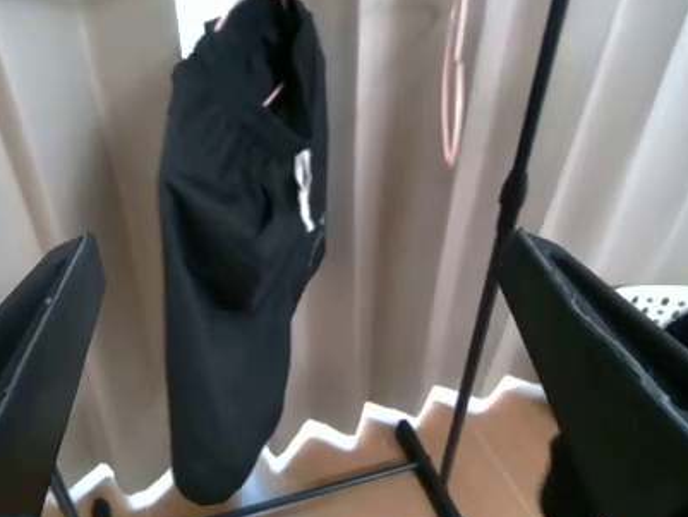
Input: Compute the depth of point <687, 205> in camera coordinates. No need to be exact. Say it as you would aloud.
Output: One hundred thirty-three centimetres
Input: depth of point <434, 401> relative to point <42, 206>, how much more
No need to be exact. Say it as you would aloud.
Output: Seventy-eight centimetres
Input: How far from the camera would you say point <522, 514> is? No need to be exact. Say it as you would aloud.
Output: One hundred thirty-one centimetres
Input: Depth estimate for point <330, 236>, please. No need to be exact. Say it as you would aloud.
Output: One hundred four centimetres
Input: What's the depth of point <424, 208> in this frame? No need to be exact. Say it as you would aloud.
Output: One hundred nine centimetres
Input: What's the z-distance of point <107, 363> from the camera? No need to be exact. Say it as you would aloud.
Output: Ninety-nine centimetres
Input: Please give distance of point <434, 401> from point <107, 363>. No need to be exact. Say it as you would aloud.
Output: Ninety centimetres
